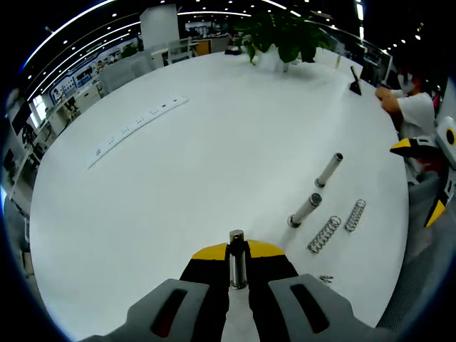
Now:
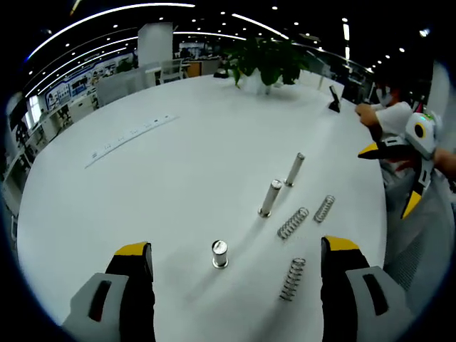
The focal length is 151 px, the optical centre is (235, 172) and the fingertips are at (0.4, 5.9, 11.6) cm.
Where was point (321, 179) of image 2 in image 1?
[352, 178]
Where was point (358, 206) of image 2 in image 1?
[386, 211]
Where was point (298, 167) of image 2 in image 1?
[333, 168]
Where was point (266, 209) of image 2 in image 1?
[298, 220]
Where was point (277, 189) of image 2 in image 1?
[315, 206]
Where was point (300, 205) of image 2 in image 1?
[332, 212]
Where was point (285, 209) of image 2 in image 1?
[316, 217]
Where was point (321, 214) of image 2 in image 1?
[352, 222]
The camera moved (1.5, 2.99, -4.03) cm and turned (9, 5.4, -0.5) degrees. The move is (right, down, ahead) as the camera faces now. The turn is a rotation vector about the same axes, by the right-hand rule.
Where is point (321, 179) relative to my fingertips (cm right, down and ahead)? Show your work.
In image 1: (352, 178)
Lens distortion: large, but it mostly cancels out here
Corrected for the turn = (352, 178) rotated by (-9, -5.4, 0.5) degrees = (332, 202)
Parallax in y = 202 - 179 = 23 px
Pixels from centre = 202 - 172 = 30 px
Depth = (focal length * move down - pixels from centre * move ahead) / parallax = (151 * 2.99 - 30 * (-4.03)) / 23 = (451.49 - (-120.9)) / 23 = 572.39 / 23 = 24.9 cm
Right of the camera ~ 16.1 cm
Down from the camera ~ 1.4 cm
From the fingertips = (right, down, depth) - fingertips = (16.1, 1.4, 24.9) - (0.4, 5.9, 11.6) = (15.7, -4.5, 13.3) cm
Would closing now pinch that exact spot? no
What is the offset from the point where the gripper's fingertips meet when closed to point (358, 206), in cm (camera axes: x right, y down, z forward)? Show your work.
In image 1: (386, 211)
Lens distortion: too large to triangulate
Depth ~ 20.8 cm
Right of the camera ~ 23.2 cm
Down from the camera ~ 6.3 cm
From the fingertips = (right, down, depth) - fingertips = (23.2, 6.3, 20.8) - (0.4, 5.9, 11.6) = (22.8, 0.4, 9.2) cm
Would closing now pinch that exact spot? no
